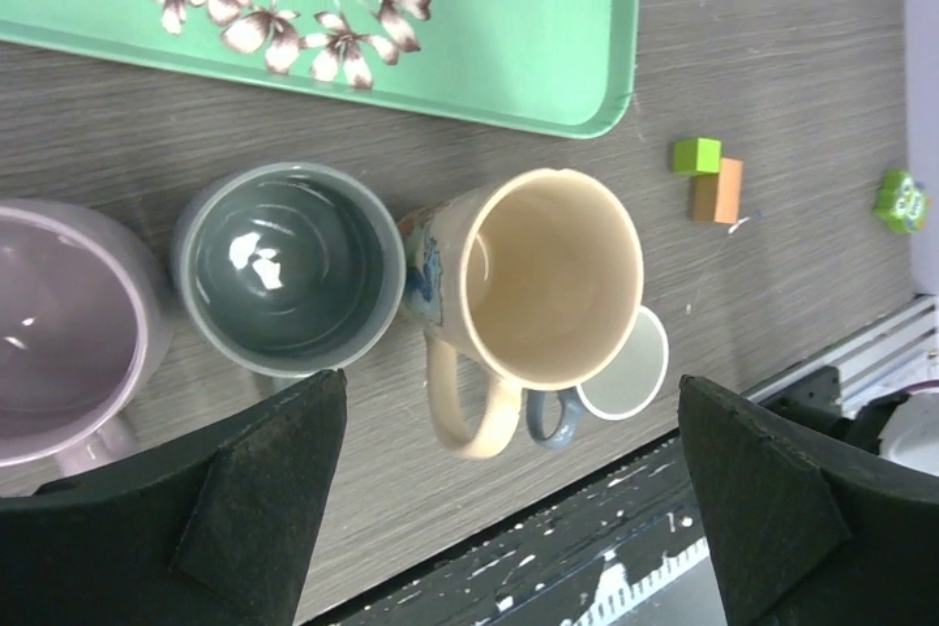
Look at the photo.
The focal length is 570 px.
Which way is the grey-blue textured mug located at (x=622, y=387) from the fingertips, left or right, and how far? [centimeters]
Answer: 6.5cm to the right
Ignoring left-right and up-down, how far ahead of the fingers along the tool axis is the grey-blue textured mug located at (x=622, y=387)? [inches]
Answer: ~4.2in
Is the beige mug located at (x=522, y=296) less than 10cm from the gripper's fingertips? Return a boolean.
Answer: False
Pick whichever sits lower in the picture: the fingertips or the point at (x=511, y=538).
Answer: The point at (x=511, y=538)
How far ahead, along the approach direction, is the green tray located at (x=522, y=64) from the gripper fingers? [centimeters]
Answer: ~27.6cm
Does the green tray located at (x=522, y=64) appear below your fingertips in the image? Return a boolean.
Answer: False
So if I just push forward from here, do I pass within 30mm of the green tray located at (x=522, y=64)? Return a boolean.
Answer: False
